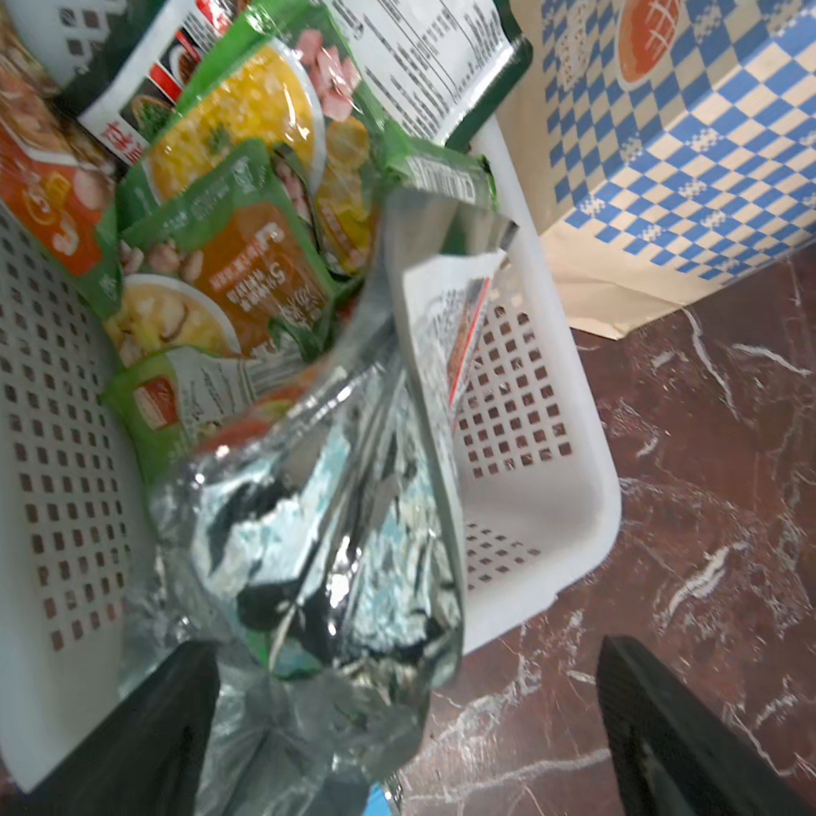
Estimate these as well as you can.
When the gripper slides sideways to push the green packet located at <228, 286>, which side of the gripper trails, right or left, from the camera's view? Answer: Right.
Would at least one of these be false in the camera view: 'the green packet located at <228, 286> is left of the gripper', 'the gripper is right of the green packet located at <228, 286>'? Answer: No.
